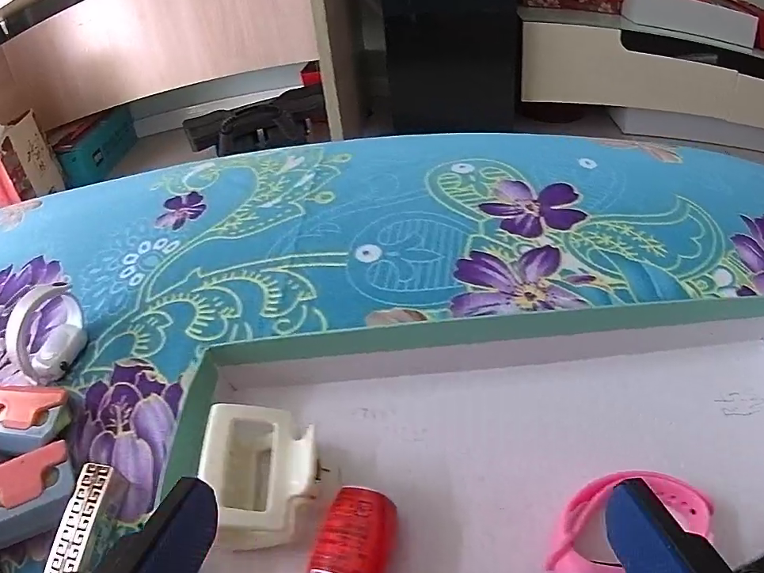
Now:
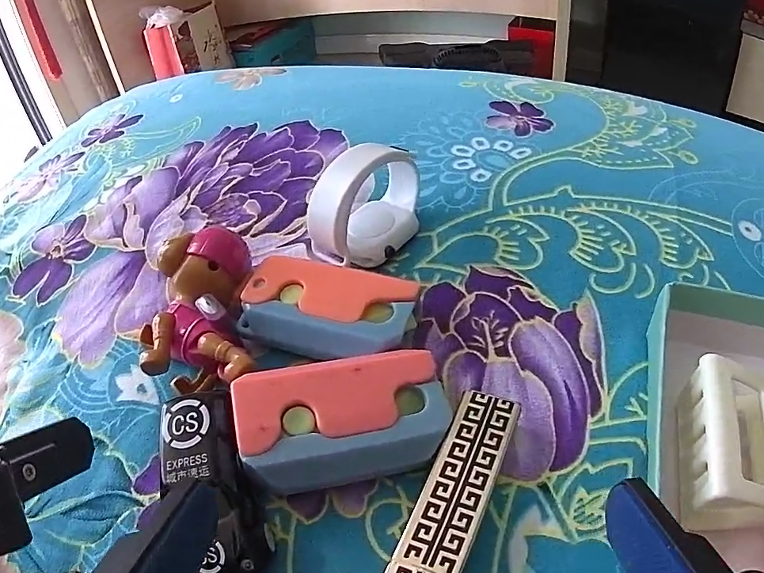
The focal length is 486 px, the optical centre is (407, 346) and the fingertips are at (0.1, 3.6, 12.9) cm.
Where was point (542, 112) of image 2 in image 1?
[202, 198]
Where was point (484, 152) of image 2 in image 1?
[145, 255]
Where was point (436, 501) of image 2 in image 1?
[62, 542]
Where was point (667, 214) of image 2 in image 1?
[280, 266]
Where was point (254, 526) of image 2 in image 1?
out of view
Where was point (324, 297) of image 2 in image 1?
[15, 413]
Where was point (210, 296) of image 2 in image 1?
out of view
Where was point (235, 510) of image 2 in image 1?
out of view
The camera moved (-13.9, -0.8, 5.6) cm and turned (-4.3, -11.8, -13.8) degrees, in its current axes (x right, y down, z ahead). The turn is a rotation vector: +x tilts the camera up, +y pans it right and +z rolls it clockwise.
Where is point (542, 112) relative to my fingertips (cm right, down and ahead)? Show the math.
Same point in image 1: (202, 198)
Lens distortion: too large to triangulate
Depth by eye ≈ 28.5 cm
Right of the camera ≈ 8.9 cm
Down from the camera ≈ -15.4 cm
Offset = (right, down, depth) − fingertips = (8.9, -15.4, 28.5) − (0.1, 3.6, 12.9) = (8.8, -19.0, 15.6) cm
Between the fingers? no
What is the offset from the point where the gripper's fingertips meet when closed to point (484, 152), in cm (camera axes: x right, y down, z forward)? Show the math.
Same point in image 1: (145, 255)
Lens distortion: too large to triangulate
Depth by eye ≈ 26.3 cm
Right of the camera ≈ 4.5 cm
Down from the camera ≈ -11.2 cm
Offset = (right, down, depth) − fingertips = (4.5, -11.2, 26.3) − (0.1, 3.6, 12.9) = (4.4, -14.8, 13.4) cm
Between the fingers? no
